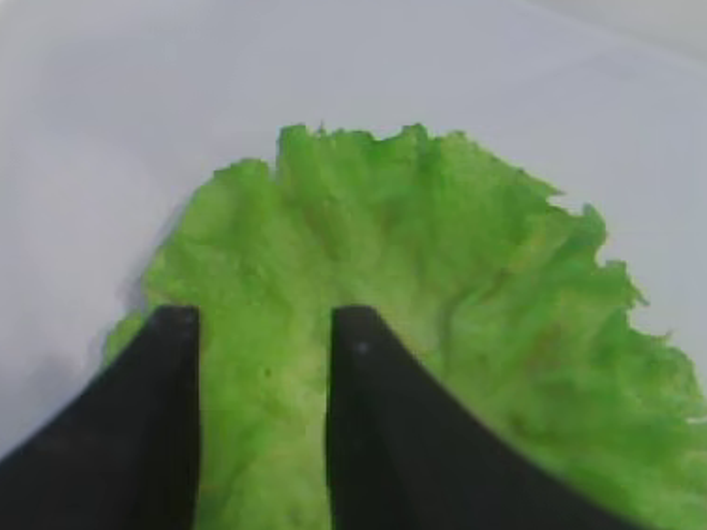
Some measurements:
(1) Distance from the spot at pixel (x=402, y=100) to the lettuce located at (x=447, y=308)? (Unit: meters) Number only.
Solution: 0.052
(2) Estimate how far from the lens the lettuce located at (x=447, y=308) is. (Unit: meters) Number only.
Solution: 0.209
(3) Is the spot at pixel (x=304, y=113) at less than 0.37 m from the camera?
Solution: yes
(4) How far from the camera would you say the spot at pixel (x=8, y=508) is? (Unit: meters) Number only.
Solution: 0.069
(5) camera distance: the spot at pixel (x=522, y=444) less than the spot at pixel (x=169, y=358)?
Solution: no
(6) Can you tell how far the spot at pixel (x=368, y=47) is from the camera? (Unit: meters) Number only.
Solution: 0.225
(7) Between the spot at pixel (x=304, y=113) and the spot at pixel (x=522, y=444), how far is it? (Unit: meters) Number only.
Solution: 0.091
(8) At what distance from the camera does the spot at pixel (x=638, y=214) appear? (Unit: meters) Number only.
Solution: 0.210
